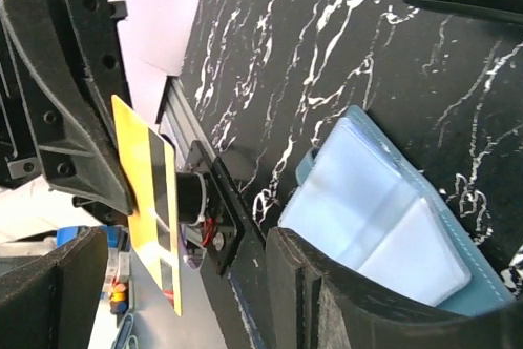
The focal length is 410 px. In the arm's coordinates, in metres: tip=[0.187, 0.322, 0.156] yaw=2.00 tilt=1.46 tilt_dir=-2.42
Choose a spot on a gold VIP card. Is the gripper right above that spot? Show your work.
Gold VIP card: pixel (146, 154)
Spot straight below the gripper: (436, 257)
Gap right in the image: about -0.001 m
Gap up in the image: about 0.030 m
Image right, in the arm's axes = (cos(yaw), sin(yaw)) = (cos(2.00), sin(2.00)) = (-0.416, 0.909)
Image up, in the arm's axes = (-sin(yaw), cos(yaw)) = (-0.909, -0.416)
Move = gap right * image right + gap up * image up = -0.001 * (-0.416, 0.909) + 0.030 * (-0.909, -0.416) = (-0.027, -0.013) m
New position = tip + move = (0.187, 0.322) + (-0.027, -0.013) = (0.160, 0.309) m
Length of the move = sqrt((-0.027)^2 + (-0.013)^2) = 0.030 m
Lined up (within 0.02 m)? 0.030 >= 0.02, so no
